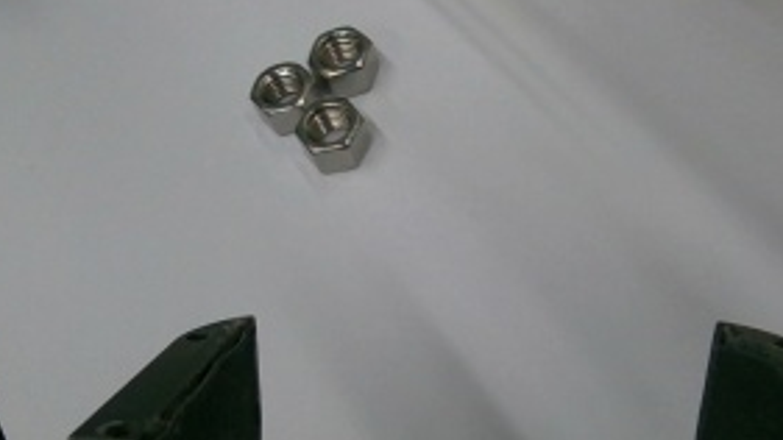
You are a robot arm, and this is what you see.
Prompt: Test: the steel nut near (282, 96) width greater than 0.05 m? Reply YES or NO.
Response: NO.

